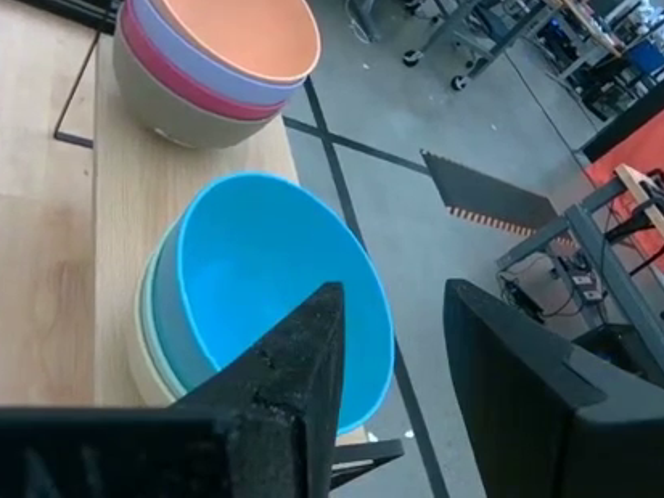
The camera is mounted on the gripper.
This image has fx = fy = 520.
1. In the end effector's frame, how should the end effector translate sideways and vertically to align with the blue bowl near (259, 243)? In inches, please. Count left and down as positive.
(+2.4, +3.1)
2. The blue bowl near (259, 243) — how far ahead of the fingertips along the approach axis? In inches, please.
8.2
